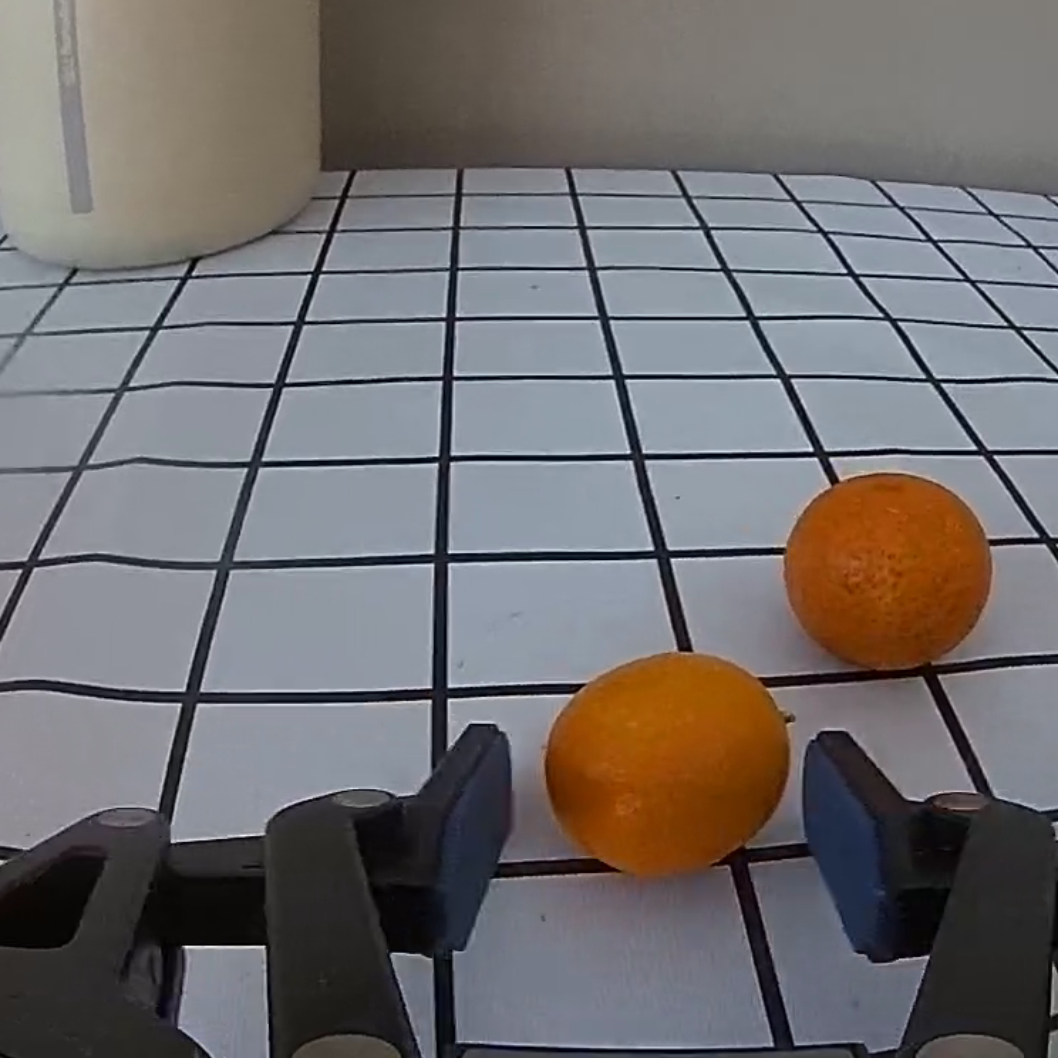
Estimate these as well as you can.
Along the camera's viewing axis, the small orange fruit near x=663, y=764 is 14cm out.
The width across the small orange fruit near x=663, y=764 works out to 3cm.
